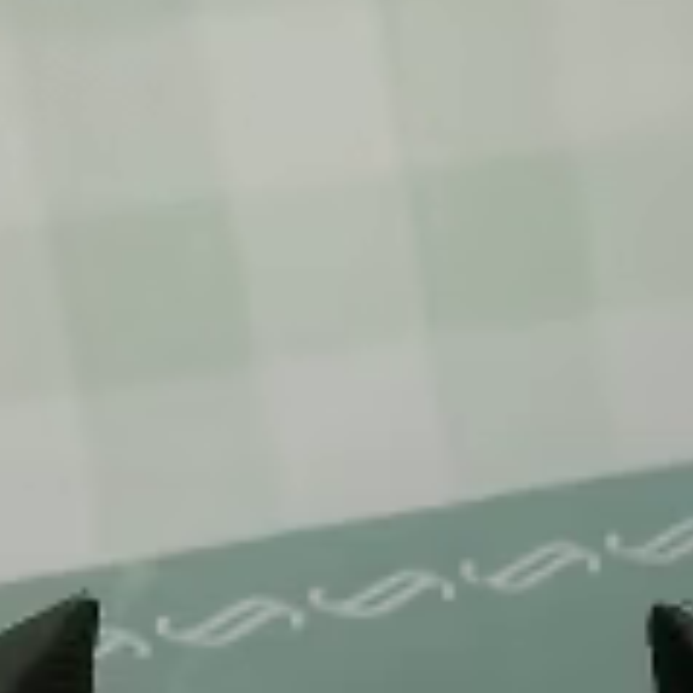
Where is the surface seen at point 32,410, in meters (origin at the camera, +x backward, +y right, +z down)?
(-0.303, -0.068, 0.014)

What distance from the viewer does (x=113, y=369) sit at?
12.02 inches

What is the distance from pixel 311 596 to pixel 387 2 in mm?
132

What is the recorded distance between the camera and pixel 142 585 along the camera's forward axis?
1.008 ft

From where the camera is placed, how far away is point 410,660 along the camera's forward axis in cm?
31.5

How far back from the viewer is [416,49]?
31.2cm

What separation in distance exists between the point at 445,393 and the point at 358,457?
24mm

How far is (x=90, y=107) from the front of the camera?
0.996ft

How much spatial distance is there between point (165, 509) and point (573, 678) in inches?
4.00

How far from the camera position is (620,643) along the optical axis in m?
0.32

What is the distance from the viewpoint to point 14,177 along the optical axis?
0.991 ft

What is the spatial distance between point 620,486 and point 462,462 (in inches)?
1.47

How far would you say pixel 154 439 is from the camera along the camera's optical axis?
0.31 meters

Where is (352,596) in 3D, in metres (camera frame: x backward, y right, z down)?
(-0.313, 0.001, 0.056)

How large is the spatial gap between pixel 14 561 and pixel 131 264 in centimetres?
6.9

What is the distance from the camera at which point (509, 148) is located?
0.32m

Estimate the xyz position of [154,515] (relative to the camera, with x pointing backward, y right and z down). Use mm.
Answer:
(-307, -42, 37)
